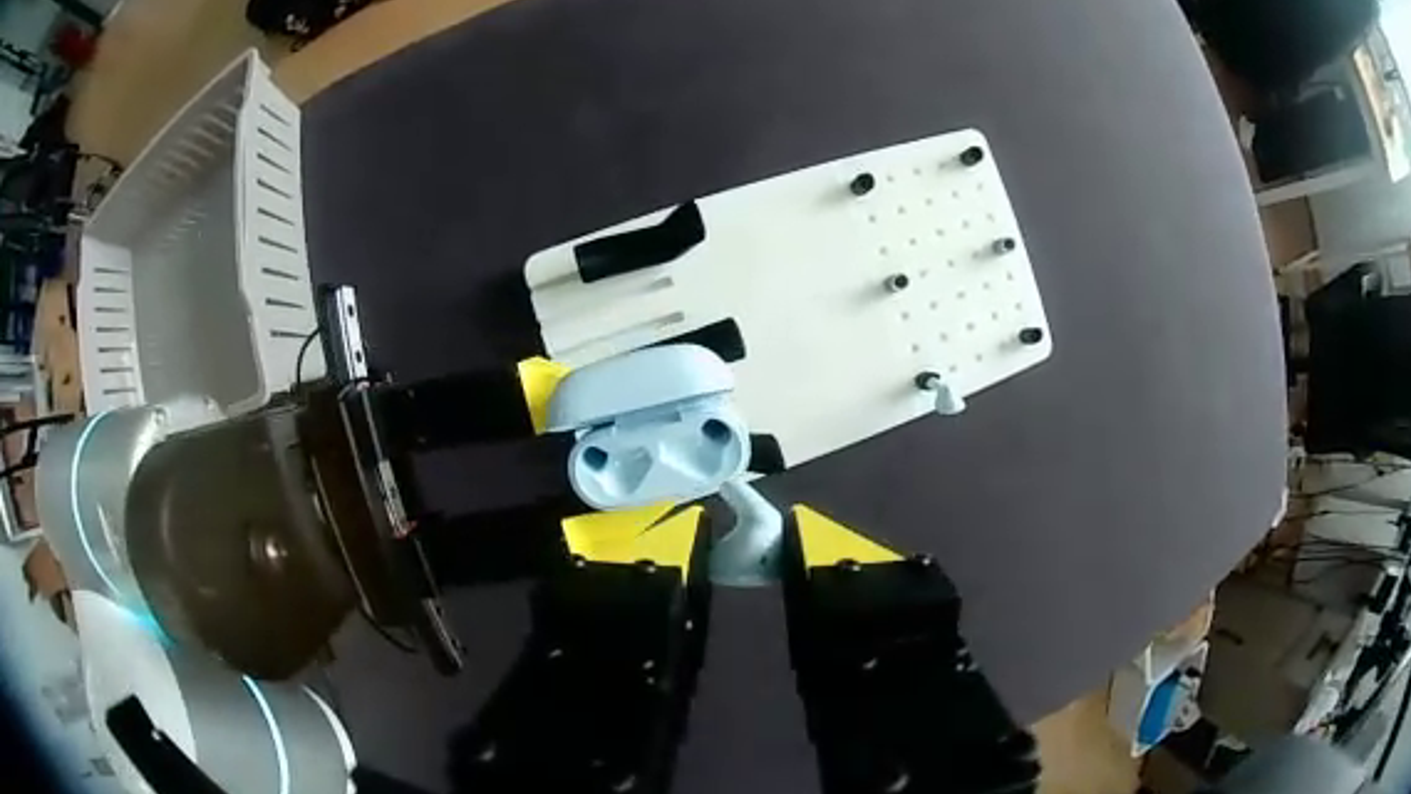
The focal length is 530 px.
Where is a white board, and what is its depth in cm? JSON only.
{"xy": [797, 256], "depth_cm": 29.3}
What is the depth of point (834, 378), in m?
0.294
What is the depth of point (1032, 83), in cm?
32.8
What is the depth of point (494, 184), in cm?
28.1
